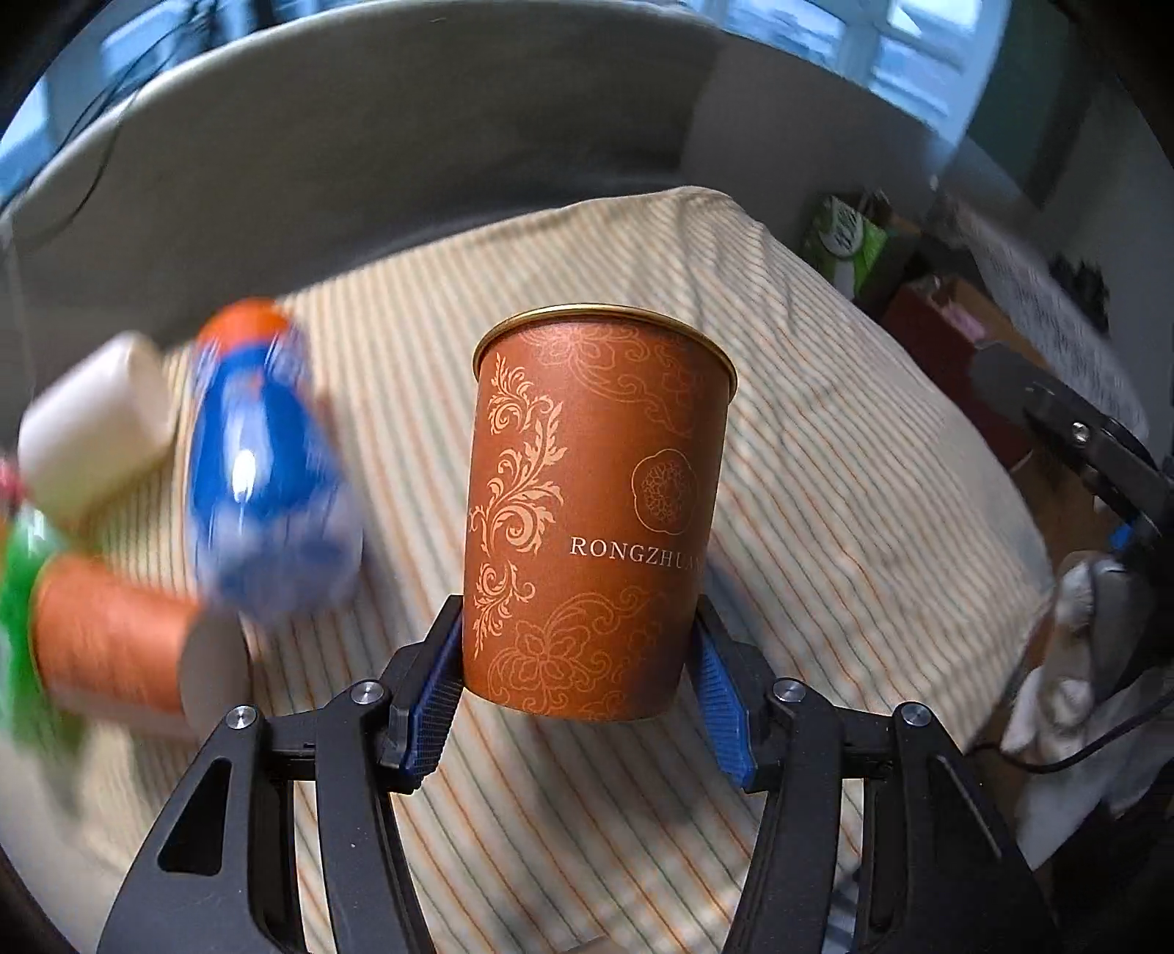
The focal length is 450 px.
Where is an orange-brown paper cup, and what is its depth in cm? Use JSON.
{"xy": [595, 507], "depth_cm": 8.6}
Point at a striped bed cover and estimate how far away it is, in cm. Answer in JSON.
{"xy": [844, 514], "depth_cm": 18.6}
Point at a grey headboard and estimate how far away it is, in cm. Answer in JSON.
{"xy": [331, 177], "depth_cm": 23.2}
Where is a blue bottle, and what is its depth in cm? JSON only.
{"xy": [265, 470], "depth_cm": 10.9}
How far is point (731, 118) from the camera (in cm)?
33.7
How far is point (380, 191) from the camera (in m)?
0.263
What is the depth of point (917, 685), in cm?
14.4
